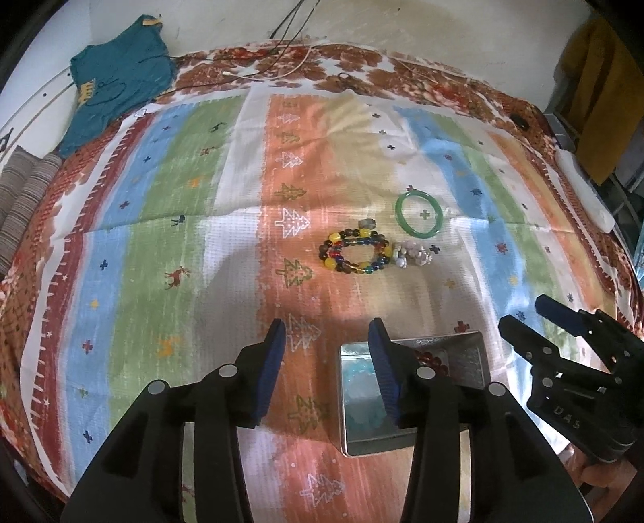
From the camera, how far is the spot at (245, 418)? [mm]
64
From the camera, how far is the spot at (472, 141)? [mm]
515
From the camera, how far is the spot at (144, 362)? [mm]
193
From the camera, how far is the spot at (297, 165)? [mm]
361
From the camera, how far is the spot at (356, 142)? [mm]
411
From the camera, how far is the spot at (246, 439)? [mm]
174
